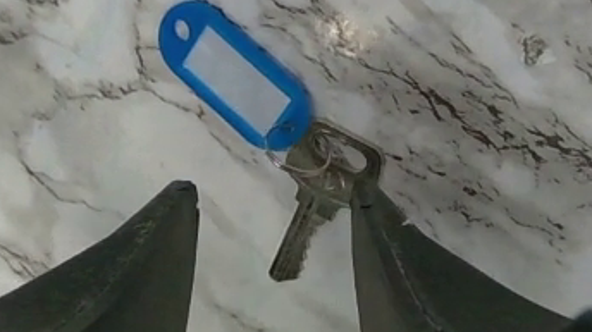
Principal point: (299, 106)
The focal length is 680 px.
How is the silver key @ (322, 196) positioned relative to the camera? Give its x, y, z in cm, where the axes are x right, y down, z forward.

(0.6, 2.4, 18.1)

Give the position of the blue tag in the camera frame (x right, y down, z forward), in cm.

(-2.4, -1.5, 18.0)

